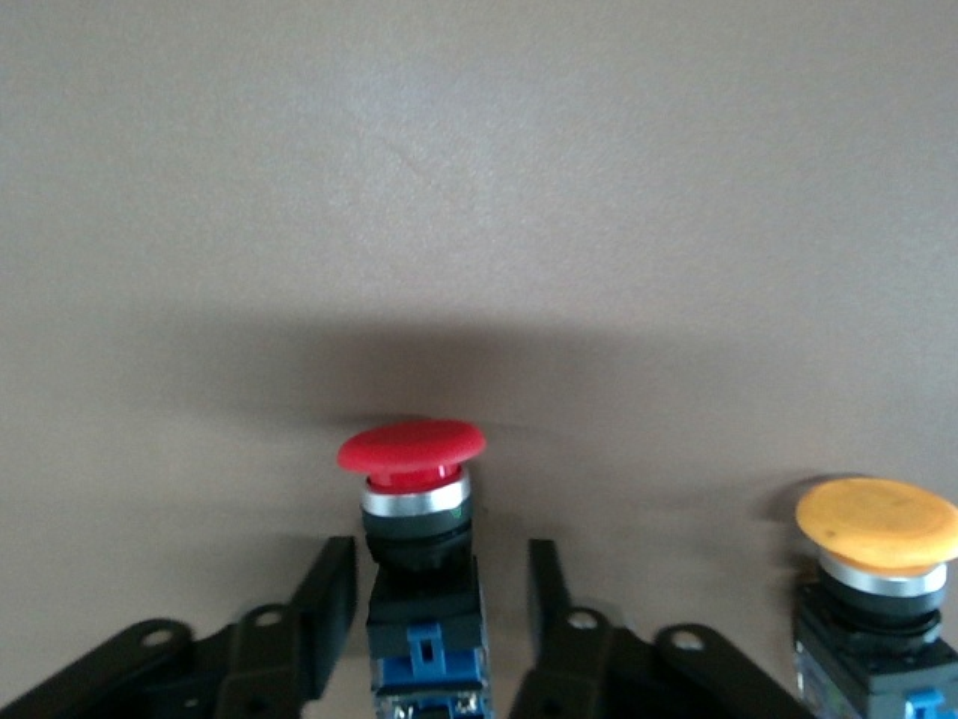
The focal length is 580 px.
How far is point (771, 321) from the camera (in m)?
0.170
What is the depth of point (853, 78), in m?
0.160
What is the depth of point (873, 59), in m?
0.159
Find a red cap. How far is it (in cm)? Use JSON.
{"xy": [407, 457], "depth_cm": 15.3}
